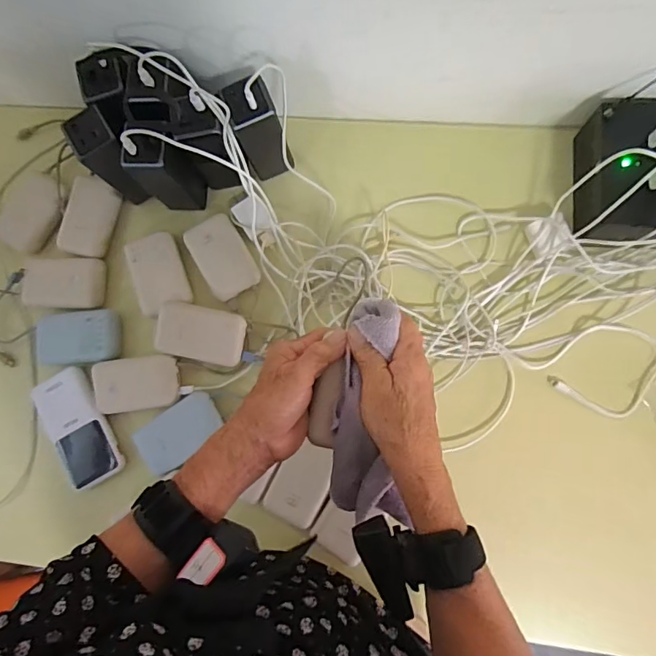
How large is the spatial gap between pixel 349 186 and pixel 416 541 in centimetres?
42.4

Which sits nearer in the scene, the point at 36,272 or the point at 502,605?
the point at 502,605

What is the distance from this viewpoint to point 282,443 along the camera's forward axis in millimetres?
380

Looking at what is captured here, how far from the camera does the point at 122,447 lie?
588 millimetres

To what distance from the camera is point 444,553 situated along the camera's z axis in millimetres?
336

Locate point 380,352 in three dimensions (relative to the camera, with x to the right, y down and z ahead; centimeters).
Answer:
(4.3, 2.0, 38.7)

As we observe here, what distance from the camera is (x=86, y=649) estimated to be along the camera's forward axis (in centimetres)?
25.9

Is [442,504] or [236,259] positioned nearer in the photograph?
[442,504]

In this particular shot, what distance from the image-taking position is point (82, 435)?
592 millimetres

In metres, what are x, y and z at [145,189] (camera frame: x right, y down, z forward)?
(-0.221, -0.167, 0.573)

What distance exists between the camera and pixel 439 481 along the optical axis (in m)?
0.347

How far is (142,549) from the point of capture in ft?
1.102

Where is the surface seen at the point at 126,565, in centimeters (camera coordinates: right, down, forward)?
(-13.9, 16.4, 32.8)

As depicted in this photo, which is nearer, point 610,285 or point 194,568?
point 194,568

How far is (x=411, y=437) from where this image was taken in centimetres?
35.4

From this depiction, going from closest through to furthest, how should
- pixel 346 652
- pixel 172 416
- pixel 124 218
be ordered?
pixel 346 652
pixel 172 416
pixel 124 218

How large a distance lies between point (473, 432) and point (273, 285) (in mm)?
293

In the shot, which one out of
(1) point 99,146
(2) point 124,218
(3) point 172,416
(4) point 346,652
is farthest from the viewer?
(2) point 124,218

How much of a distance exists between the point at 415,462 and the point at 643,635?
1.540 ft

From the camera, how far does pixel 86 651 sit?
0.846 ft

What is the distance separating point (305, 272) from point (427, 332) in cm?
16.2

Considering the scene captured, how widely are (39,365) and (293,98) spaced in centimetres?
45.6

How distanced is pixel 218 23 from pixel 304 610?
53.9cm
